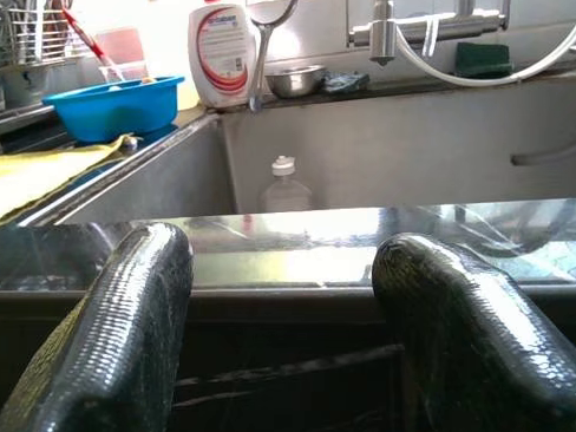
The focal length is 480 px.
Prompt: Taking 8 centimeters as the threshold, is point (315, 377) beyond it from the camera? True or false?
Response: true

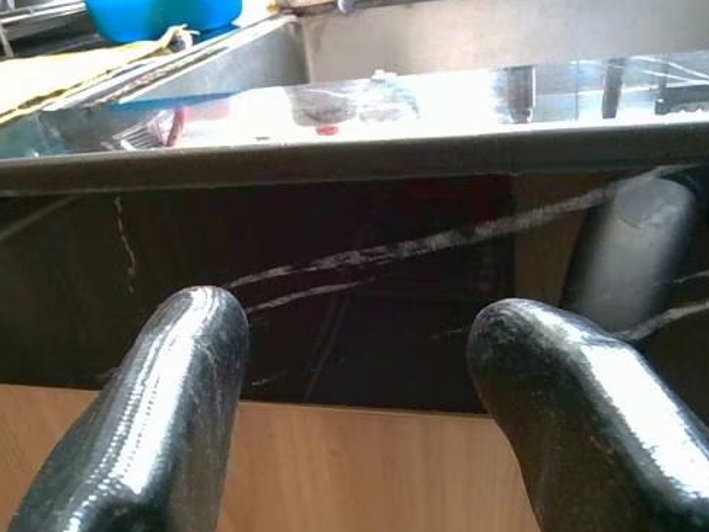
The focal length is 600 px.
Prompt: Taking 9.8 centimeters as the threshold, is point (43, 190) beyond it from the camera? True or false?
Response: true

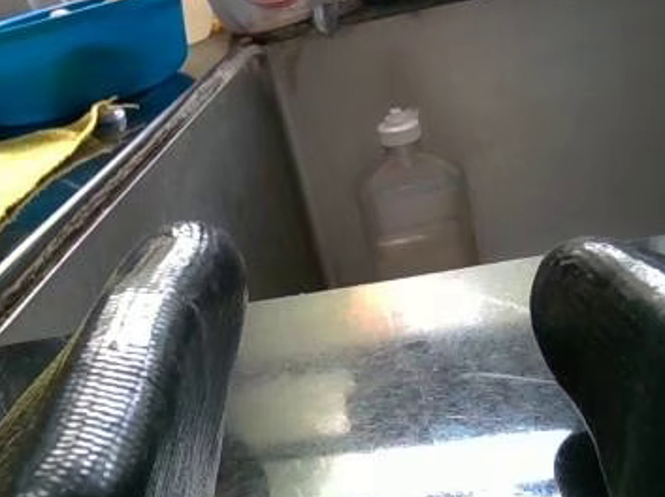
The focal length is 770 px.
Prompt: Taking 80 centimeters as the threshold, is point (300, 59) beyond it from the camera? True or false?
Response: false

